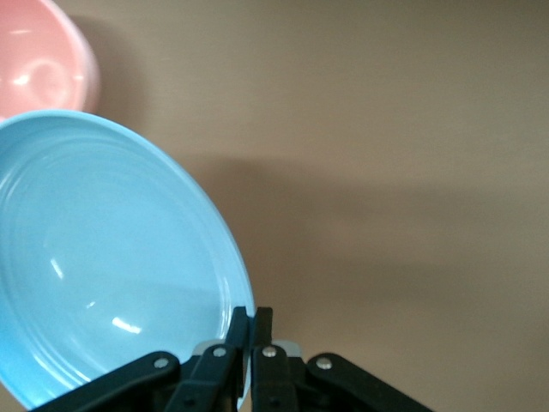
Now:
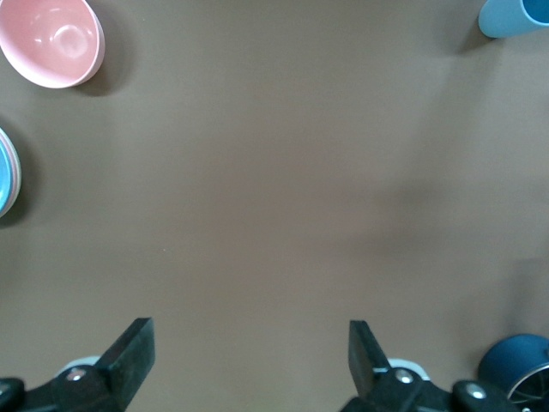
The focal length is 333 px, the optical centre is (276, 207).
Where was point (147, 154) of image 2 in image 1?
hidden
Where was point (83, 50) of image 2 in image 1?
[63, 96]
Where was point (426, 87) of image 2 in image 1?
out of view
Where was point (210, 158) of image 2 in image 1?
hidden
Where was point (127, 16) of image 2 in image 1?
[137, 51]
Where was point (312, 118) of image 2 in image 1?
[415, 236]
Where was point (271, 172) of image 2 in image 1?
[337, 310]
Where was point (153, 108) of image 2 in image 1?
hidden
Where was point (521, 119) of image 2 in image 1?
out of view
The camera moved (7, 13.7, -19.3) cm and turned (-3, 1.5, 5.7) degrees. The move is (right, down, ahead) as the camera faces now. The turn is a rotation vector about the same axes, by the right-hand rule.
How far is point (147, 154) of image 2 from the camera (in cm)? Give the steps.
Match in image 1: hidden, so can't triangulate
Depth ≈ 53.1 cm
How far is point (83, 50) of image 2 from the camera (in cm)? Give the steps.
Match in image 1: (63, 96)
Lens distortion: small
With the camera's turn undone = (63, 96) rotated by (3, -1.5, -5.7) degrees = (35, 97)
Parallax in x = 35 − 83 = -48 px
Pixels from centre = 35 − 276 = -241 px
Depth = (focal length × move right − pixels from centre × move ahead) / parallax = (333 × 7 − (-241) × (-19.3)) / (-48) = (2331 − 4651.3) / (-48) = -2320.3 / (-48) = 48.3 cm
